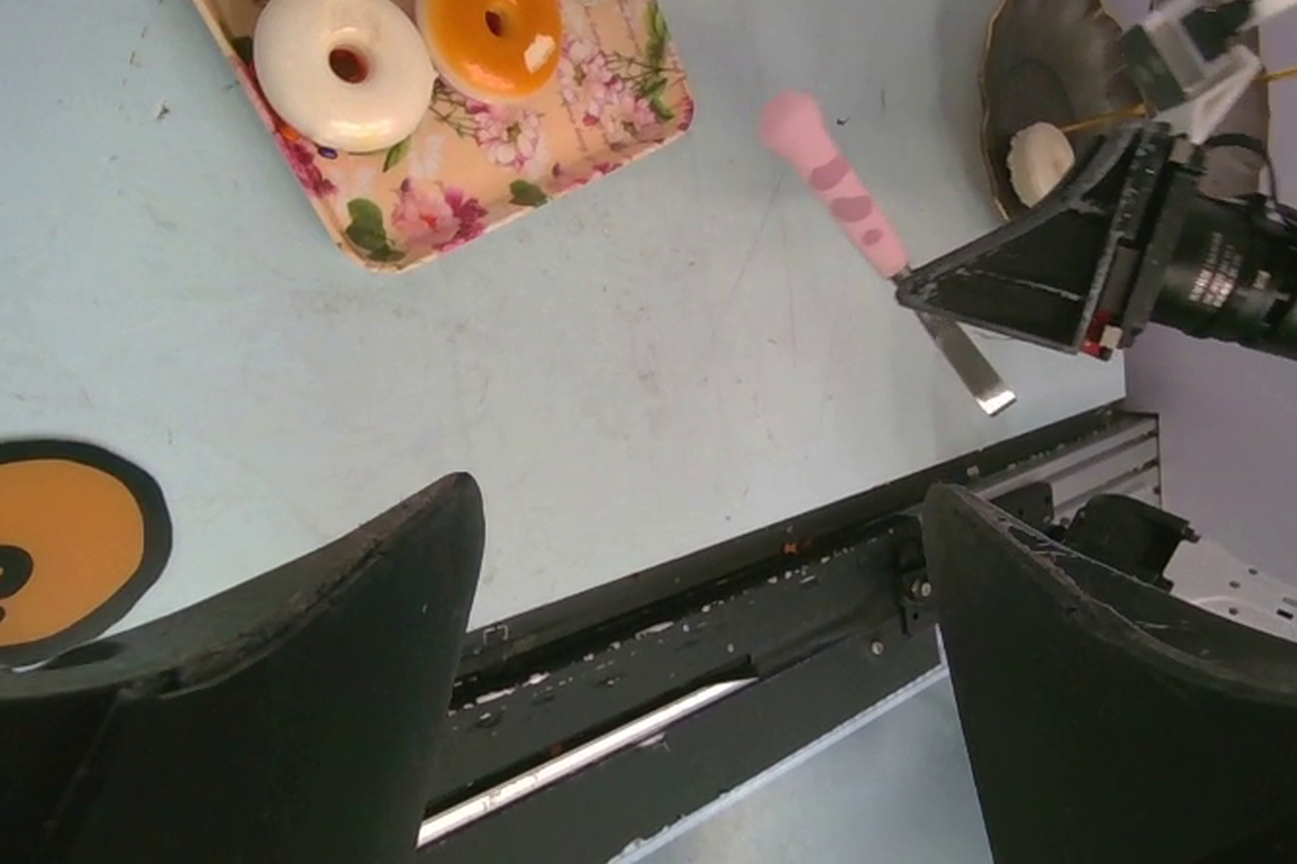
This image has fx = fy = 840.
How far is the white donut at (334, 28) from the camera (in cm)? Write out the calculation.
Real size ≈ 6.6 cm
Edges: (286, 121), (398, 8)
Apparent size = √((398 - 286)² + (121 - 8)²) = 159 px
Depth = focal length · real size / apparent size = 840 · 6.6 / 159 = 34.9 cm
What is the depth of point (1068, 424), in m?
0.756
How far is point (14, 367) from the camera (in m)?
0.301
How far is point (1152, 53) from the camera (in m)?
0.361
